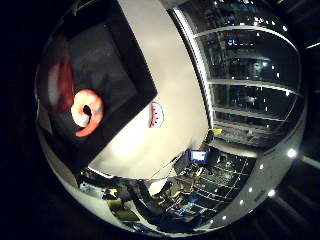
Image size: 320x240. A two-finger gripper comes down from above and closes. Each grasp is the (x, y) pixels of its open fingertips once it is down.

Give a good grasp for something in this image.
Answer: [[150, 112], [163, 112]]

